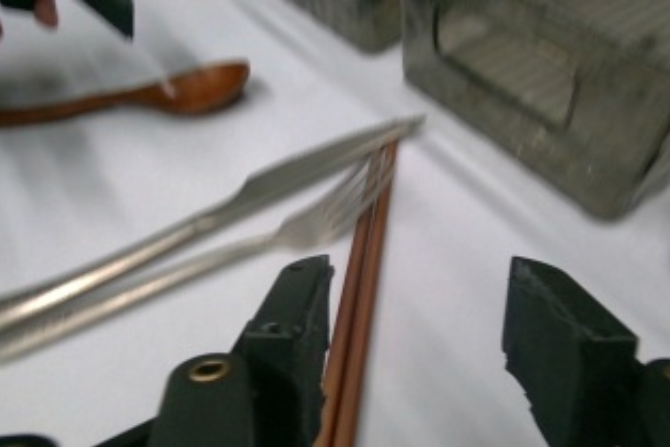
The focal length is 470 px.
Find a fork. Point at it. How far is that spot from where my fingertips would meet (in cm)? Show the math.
Where the fingertips would meet: pixel (408, 284), depth ≈ 11.2 cm
Fork: pixel (313, 227), depth ≈ 21.3 cm
Forward = object depth - fingertip depth = 21.3 - 11.2 = 10.1 cm
Right of the fingertips ≈ -3.6 cm
Down from the fingertips ≈ -2.0 cm
Total distance = √(forward² + right² + down²) = √(10.1² + (-3.6)² + (-2.0)²) = 10.9 cm
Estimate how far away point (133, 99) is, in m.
0.275
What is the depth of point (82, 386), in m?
0.183
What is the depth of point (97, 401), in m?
0.179
